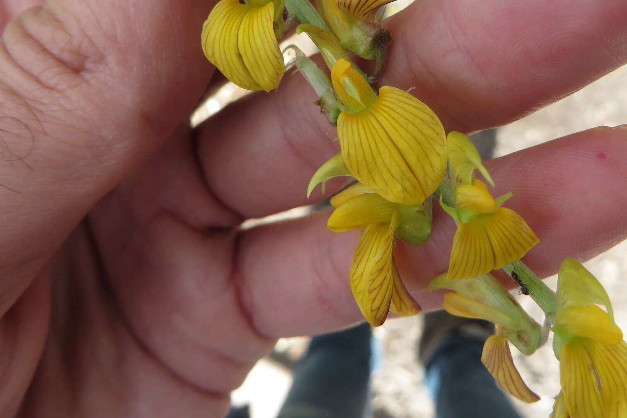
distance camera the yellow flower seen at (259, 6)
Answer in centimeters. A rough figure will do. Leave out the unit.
13
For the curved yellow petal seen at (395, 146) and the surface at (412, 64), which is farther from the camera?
surface at (412, 64)
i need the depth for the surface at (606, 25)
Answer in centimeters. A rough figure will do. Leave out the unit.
15
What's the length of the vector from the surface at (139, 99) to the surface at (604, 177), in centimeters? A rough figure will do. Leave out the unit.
9
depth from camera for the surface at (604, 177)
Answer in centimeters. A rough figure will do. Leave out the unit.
16
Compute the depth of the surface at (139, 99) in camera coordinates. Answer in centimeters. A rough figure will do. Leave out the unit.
15
